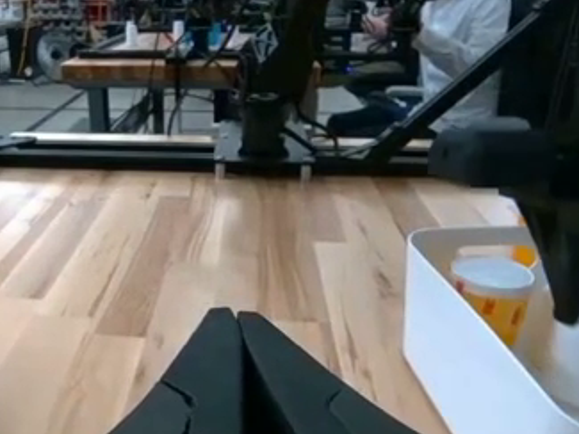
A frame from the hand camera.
**Question:** Ranking pixel (214, 31) and pixel (221, 301) by distance from the camera, which comes out farther?
**Answer:** pixel (214, 31)

**Question:** pixel (179, 344) further from lens than pixel (362, 123)
Answer yes or no.
**Answer:** no

**Question:** Estimate the distance that separates pixel (214, 31) and pixel (209, 290). I need it in millimeters.
**Answer:** 1599

**Question:** If you measured straight from pixel (355, 287) to pixel (191, 45) with a ruler, what would you get? I need it in millimeters.
**Answer:** 1591

**Question:** Say which is more distant from the camera: pixel (191, 45) or pixel (209, 290).
**Answer:** pixel (191, 45)

**Question:** What's the distance from my viewpoint to pixel (355, 287)? I need it in millimeters.
**Answer:** 497

**Question:** From pixel (221, 301), how far is pixel (179, 344)? I need it in millimeters.
**Answer:** 68

